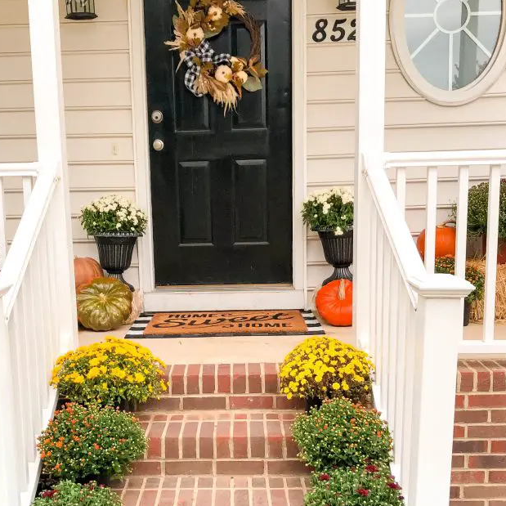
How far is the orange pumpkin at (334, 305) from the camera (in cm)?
416.0
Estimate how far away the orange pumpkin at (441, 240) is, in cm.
418.0
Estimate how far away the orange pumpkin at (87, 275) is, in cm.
450.4
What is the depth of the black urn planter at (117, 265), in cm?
445.3
